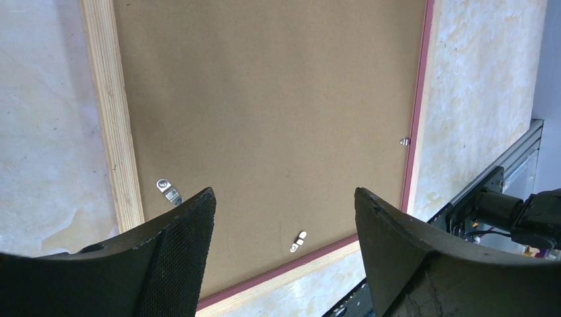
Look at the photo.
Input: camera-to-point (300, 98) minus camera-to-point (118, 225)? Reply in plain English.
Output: By about 6.0 centimetres.
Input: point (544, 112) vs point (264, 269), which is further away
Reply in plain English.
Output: Looks like point (544, 112).
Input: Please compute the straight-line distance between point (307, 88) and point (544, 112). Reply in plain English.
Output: 69.6 centimetres or so.
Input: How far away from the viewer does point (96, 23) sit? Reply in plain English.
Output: Depth: 16.4 centimetres.
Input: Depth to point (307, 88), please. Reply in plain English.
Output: I'd estimate 25.9 centimetres.
